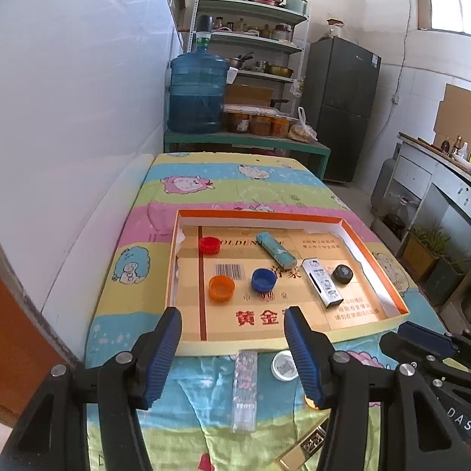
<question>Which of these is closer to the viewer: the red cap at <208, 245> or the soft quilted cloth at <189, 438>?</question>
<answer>The soft quilted cloth</answer>
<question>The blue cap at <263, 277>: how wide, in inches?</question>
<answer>1.2 in</answer>
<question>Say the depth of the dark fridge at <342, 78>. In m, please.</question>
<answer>1.462 m</answer>
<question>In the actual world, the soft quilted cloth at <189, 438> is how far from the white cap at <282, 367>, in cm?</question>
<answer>11.1 cm</answer>
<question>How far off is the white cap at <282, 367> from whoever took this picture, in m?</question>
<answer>0.204 m</answer>
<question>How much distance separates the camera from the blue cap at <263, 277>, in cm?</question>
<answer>29.3 cm</answer>
